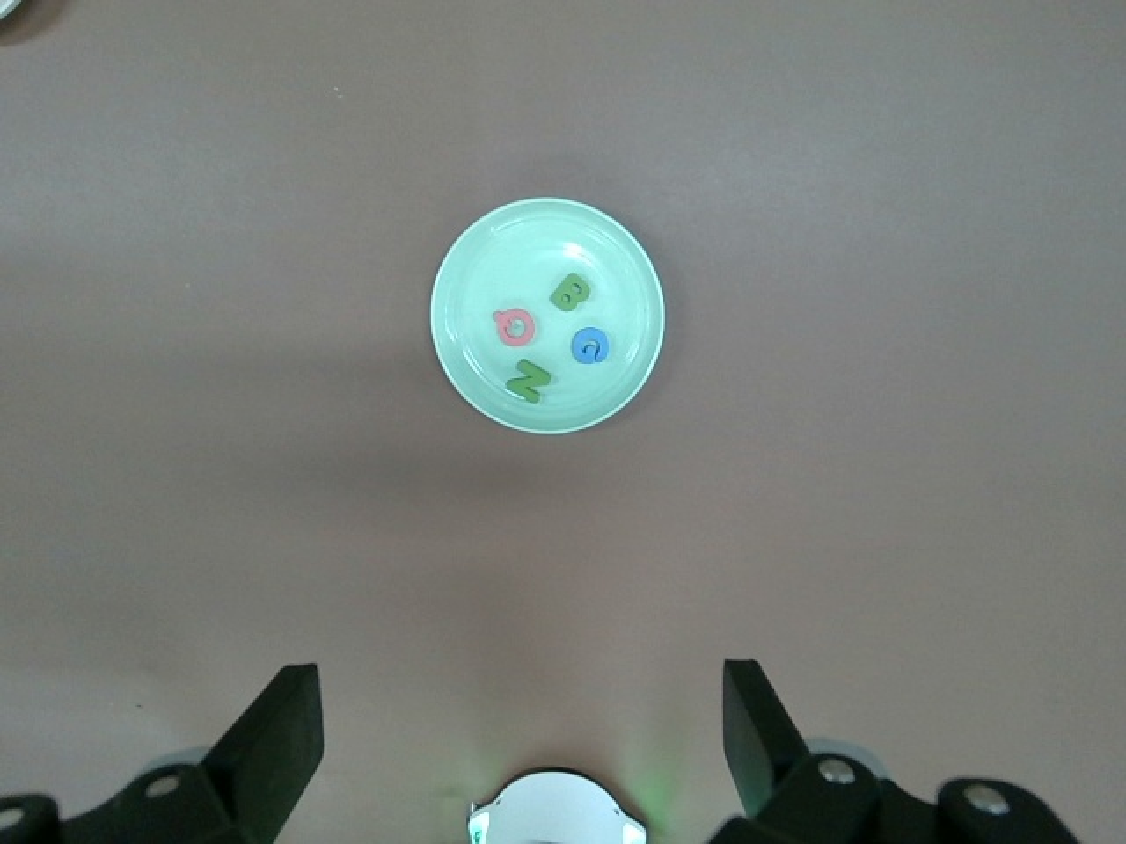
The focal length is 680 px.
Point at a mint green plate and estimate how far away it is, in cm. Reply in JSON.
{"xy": [549, 303], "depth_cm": 59.4}
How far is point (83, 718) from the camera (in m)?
0.743
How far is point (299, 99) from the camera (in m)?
0.571
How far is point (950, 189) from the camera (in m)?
0.550
